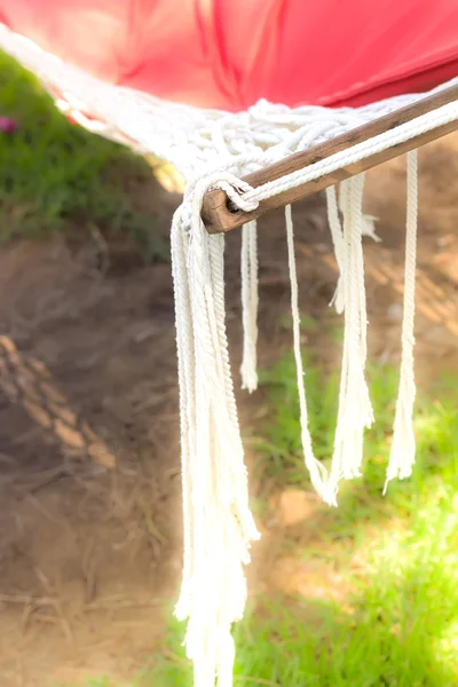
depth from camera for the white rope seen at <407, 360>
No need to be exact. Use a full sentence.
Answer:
Relative to the camera, the white rope seen at <407, 360> sits at a depth of 1115 millimeters.
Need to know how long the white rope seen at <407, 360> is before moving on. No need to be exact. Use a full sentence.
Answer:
The maximum extent of the white rope seen at <407, 360> is roughly 310 millimeters.
